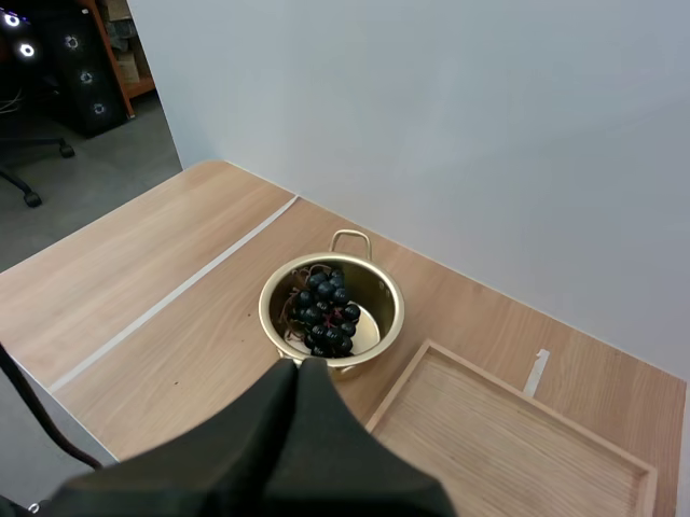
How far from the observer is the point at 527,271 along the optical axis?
21.65 inches

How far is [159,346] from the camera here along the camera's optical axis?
51.3 centimetres

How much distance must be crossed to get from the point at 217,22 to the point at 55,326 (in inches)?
18.38

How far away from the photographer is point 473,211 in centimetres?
54.1

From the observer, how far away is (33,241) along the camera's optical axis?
163.9cm

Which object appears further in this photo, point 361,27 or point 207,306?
point 207,306

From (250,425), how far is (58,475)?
1.353 metres

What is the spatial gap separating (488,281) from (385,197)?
192 mm

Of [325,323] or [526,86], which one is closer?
[526,86]

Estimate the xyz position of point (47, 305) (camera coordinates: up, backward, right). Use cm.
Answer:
(-5.8, -54.8, -39.6)

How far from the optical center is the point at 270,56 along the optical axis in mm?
577

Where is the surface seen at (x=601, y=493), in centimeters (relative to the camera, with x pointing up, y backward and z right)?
(-22.8, -40.7, 24.7)

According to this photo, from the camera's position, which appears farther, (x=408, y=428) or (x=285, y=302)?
(x=285, y=302)

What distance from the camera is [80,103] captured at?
2.152 meters

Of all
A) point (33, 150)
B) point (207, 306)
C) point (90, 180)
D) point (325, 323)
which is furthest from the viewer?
point (33, 150)

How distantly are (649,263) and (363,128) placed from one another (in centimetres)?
37.1

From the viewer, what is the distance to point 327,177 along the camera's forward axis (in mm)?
663

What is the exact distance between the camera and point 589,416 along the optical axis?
1.546 feet

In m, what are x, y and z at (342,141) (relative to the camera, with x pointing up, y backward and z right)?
(0.172, -0.599, -0.009)

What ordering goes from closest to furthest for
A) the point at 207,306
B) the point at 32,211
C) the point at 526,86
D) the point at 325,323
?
the point at 526,86 → the point at 325,323 → the point at 207,306 → the point at 32,211

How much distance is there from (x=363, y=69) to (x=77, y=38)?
7.128 ft

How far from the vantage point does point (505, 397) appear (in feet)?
1.548

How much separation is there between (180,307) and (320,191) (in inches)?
11.24
